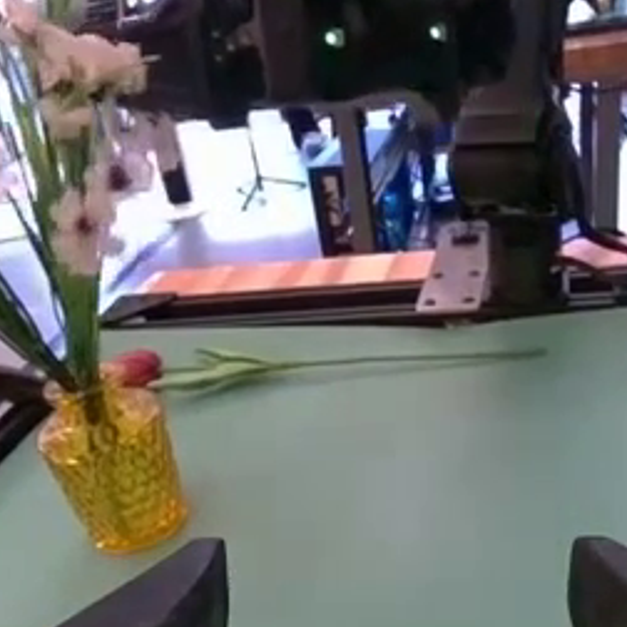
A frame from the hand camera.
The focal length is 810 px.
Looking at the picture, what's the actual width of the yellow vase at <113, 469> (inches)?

2.7

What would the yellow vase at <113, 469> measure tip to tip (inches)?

3.8

